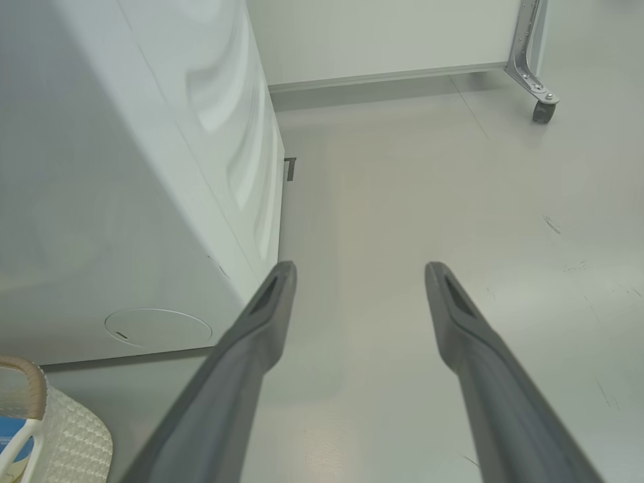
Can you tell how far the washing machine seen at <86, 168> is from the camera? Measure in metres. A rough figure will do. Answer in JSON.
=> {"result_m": 0.23}
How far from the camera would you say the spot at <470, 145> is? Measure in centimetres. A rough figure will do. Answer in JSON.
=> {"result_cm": 73}
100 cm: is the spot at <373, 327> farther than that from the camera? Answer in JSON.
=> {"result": false}
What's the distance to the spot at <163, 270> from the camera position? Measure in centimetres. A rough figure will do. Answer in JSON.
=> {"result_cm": 31}
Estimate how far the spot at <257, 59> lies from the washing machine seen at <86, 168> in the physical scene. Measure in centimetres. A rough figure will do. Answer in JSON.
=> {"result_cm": 48}
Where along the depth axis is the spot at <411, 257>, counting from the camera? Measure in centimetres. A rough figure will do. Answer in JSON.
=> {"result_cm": 54}
